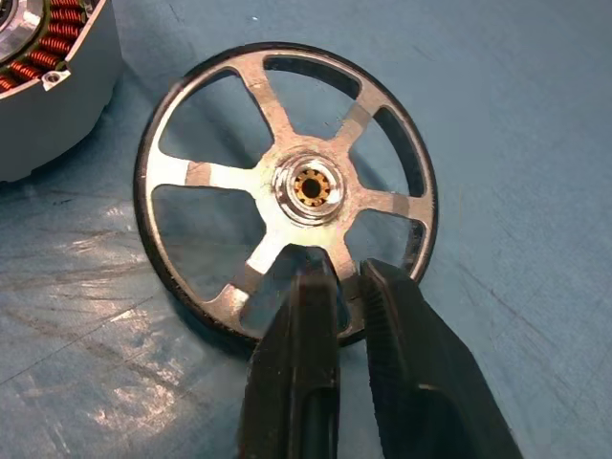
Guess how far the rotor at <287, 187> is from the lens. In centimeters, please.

approximately 10 centimeters

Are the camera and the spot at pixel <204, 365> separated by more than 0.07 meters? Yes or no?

yes

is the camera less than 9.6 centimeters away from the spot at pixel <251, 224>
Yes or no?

no

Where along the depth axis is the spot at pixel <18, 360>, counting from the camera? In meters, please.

approximately 0.09 meters

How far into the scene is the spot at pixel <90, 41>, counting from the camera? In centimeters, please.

approximately 10 centimeters

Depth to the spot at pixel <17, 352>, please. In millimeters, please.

approximately 95 millimeters

